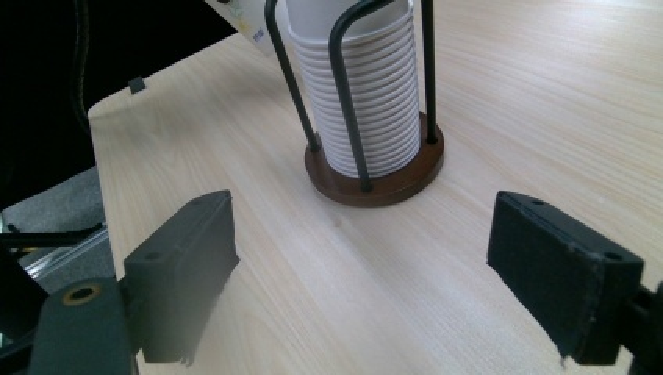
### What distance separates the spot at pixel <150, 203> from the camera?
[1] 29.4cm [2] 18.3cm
[1] 29.4cm

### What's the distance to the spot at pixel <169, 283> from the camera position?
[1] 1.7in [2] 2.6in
[2] 2.6in

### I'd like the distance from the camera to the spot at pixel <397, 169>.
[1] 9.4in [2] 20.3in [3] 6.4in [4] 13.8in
[1] 9.4in

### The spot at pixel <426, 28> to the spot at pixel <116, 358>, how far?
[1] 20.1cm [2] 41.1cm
[1] 20.1cm

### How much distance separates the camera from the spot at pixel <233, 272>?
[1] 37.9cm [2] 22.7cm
[2] 22.7cm

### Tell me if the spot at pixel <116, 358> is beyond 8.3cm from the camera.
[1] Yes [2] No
[2] No

